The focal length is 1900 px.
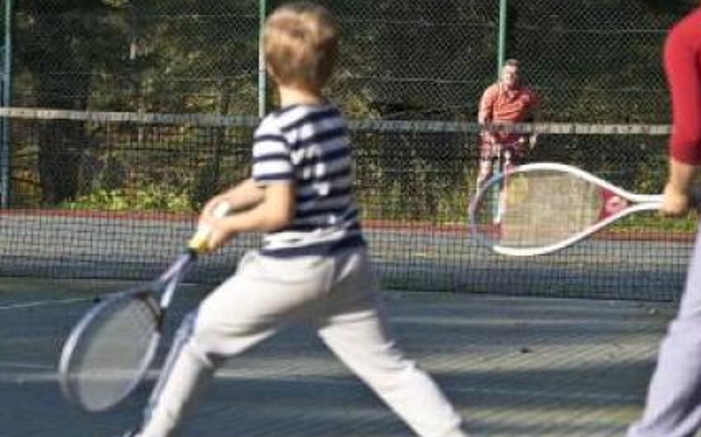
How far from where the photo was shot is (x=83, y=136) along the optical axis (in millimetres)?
22404

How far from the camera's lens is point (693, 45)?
5354 millimetres

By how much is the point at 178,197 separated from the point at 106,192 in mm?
1687

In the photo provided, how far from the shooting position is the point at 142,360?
5.83 m

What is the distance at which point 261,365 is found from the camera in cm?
859

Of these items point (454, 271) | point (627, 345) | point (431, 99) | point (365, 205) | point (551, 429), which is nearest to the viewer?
point (551, 429)

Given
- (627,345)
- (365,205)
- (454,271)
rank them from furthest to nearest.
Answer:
(365,205)
(454,271)
(627,345)

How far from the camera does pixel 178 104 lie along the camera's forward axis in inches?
890

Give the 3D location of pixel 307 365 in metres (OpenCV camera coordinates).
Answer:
(-0.19, 0.66, 8.58)

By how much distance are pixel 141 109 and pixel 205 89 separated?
1.03 metres

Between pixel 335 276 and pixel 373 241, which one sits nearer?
pixel 335 276

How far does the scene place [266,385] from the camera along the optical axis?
8007 mm

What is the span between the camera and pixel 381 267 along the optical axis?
13853 mm

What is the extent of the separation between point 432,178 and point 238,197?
1099 cm

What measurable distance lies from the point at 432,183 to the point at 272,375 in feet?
27.6

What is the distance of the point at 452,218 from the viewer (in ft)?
54.8

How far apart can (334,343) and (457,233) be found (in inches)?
420

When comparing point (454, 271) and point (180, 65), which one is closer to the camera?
point (454, 271)

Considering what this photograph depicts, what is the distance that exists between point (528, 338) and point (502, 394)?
203cm

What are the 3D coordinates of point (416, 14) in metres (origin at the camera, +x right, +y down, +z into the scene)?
(0.74, -2.28, 21.20)

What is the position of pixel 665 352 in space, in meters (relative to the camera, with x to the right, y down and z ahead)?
(0.91, 0.39, 5.50)

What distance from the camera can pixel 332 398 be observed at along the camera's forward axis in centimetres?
765
